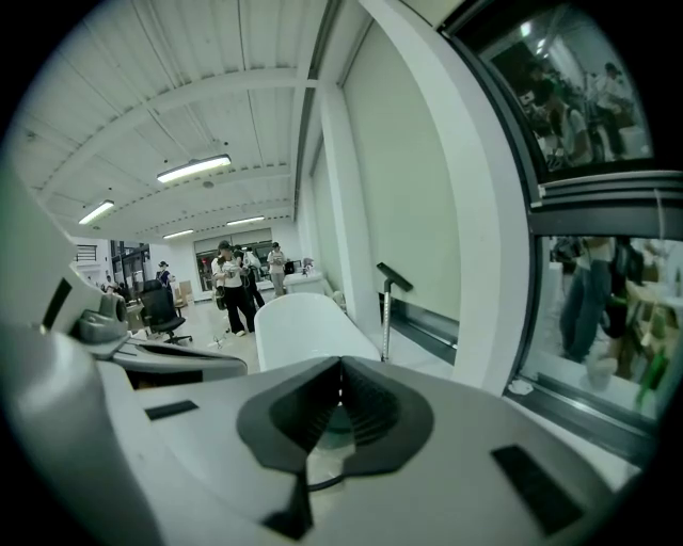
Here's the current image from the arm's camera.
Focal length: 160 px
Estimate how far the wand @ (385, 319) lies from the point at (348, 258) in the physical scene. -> The 3D distance between the point at (348, 258) and the wand @ (385, 319) comes to 0.489 meters.
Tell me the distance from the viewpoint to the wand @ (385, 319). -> Judging by eye, the wand @ (385, 319) is 0.783 meters from the camera.
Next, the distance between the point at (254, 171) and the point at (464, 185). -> In the real scene, the point at (254, 171) and the point at (464, 185) are separated by 3.450 meters, point to point.
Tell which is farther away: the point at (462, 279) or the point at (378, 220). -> Between the point at (462, 279) and the point at (378, 220), the greater distance from the camera belongs to the point at (378, 220).
